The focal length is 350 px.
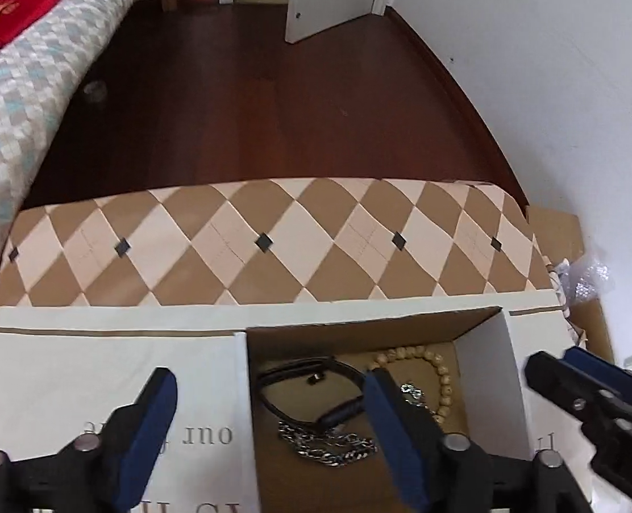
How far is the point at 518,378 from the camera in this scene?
0.193m

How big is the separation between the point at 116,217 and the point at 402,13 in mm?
1956

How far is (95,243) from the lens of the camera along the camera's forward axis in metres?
0.257

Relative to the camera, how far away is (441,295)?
29.4cm

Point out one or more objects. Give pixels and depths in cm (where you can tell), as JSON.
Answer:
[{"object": "black band", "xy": [295, 378]}, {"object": "cardboard box", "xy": [249, 406]}, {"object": "silver chain", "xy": [325, 446]}, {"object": "cream cloth", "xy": [112, 366], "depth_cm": 21.4}, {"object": "wooden bead bracelet", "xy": [427, 355]}]

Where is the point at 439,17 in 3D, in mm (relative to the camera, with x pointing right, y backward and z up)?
(600, -1253, 1089)

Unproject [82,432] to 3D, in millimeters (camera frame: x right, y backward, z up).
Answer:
(-164, -185, -126)

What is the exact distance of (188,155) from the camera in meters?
0.904

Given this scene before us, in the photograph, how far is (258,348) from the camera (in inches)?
8.04

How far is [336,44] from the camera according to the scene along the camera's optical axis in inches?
54.21

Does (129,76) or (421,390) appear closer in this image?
(421,390)

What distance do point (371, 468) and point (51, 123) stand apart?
0.585 metres

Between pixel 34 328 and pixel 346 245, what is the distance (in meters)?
0.277

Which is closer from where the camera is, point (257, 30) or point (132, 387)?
point (132, 387)

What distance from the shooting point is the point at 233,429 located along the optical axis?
21.2 centimetres

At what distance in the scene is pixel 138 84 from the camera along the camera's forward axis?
1.051m

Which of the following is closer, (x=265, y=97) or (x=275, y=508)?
(x=275, y=508)

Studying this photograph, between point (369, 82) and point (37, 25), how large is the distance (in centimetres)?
114.0
